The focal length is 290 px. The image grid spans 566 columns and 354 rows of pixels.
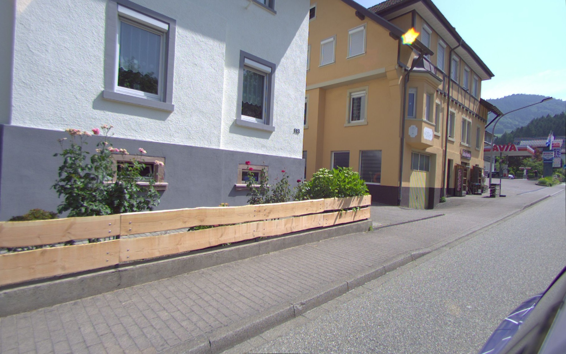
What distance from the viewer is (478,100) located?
20305mm

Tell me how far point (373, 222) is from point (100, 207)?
6588mm

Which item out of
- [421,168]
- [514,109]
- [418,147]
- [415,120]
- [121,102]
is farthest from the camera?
[514,109]

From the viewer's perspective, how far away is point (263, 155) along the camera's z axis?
25.4 ft

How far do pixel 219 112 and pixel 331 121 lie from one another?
9781 mm

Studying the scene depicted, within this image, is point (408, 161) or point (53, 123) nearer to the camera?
point (53, 123)

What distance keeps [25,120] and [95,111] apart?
96 centimetres

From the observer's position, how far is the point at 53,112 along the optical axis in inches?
184

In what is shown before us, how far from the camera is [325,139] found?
1574 centimetres

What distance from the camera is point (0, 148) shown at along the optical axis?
14.1ft

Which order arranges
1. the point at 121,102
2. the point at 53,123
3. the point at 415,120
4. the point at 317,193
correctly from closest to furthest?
the point at 53,123
the point at 121,102
the point at 317,193
the point at 415,120

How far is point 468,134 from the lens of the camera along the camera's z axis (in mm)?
19684

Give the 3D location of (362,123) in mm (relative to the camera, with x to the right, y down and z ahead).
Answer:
(4029, -2321, 14101)

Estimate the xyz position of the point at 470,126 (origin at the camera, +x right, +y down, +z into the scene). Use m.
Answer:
(13.29, -3.12, 20.28)

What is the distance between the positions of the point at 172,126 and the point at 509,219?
11.2 meters

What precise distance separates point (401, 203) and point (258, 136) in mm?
8065

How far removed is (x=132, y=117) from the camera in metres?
5.48

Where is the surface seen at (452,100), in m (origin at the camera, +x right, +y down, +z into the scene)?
(10.21, -4.15, 17.20)

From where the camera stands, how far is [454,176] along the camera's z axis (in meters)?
17.8

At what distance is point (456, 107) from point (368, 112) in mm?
7661

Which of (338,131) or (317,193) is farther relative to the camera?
(338,131)

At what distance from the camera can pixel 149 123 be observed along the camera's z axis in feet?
18.7

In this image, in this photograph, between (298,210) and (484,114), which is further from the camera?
(484,114)
